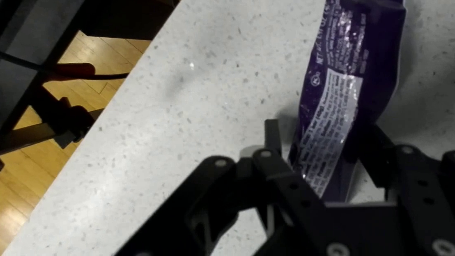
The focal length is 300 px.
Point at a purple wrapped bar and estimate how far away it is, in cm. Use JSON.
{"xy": [366, 34], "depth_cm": 12.9}
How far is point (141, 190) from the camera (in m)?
0.194
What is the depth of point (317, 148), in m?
0.146
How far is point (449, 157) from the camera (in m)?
0.118
